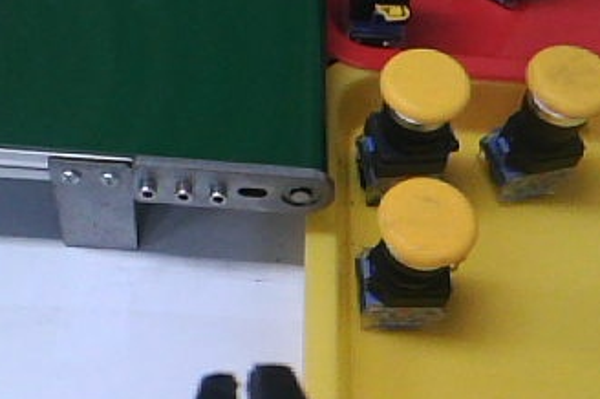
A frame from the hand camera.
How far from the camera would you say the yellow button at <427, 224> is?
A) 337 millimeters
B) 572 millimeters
A) 337 millimeters
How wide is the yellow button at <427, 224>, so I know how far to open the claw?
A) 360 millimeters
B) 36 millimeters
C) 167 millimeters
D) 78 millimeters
B) 36 millimeters
